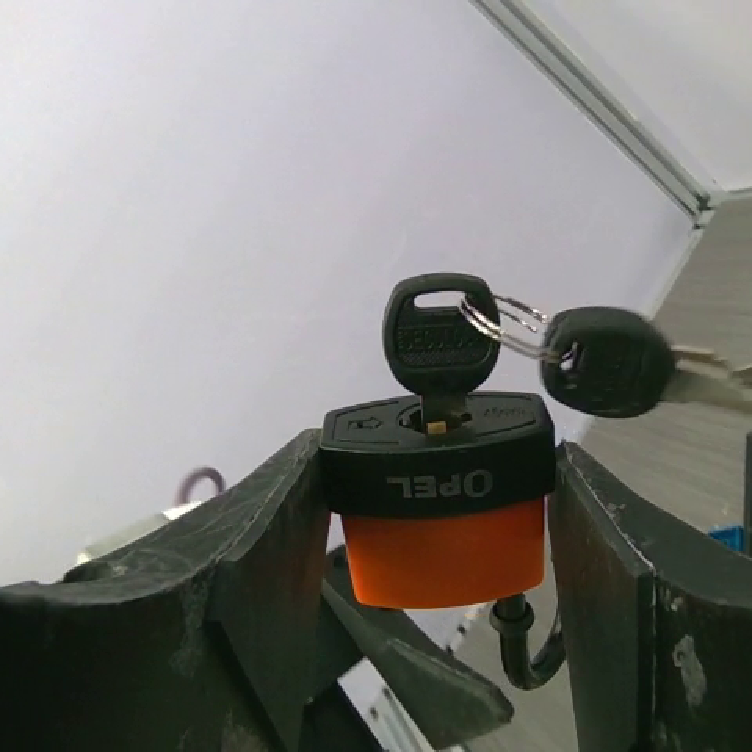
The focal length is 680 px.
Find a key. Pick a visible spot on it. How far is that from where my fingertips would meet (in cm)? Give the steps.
Where the fingertips would meet: pixel (440, 455), depth ≈ 14.9 cm
Key: pixel (439, 351), depth ≈ 12.7 cm
Ahead = object depth - fingertip depth = 12.7 - 14.9 = -2.2 cm
Right of the fingertips ≈ 0.0 cm
Down from the fingertips ≈ -2.2 cm
Straight-line distance = √(ahead² + right² + down²) = √((-2.2)² + 0.0² + (-2.2)²) = 3.1 cm
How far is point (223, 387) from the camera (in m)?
0.735
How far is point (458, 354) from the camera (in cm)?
12.8
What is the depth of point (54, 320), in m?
0.662
